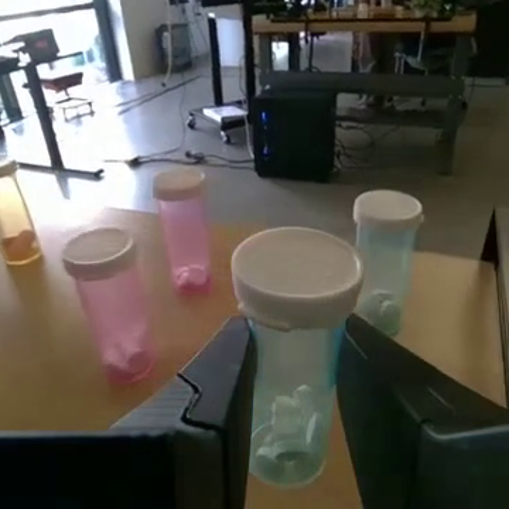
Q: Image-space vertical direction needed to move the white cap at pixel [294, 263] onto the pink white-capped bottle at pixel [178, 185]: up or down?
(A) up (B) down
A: A
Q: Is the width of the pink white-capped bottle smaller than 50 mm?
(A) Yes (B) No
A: A
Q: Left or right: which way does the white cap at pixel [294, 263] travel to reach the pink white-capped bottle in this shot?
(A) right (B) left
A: B
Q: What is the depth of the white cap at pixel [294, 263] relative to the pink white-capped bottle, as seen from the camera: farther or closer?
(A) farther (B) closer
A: B
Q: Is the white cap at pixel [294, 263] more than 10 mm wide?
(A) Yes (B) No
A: A
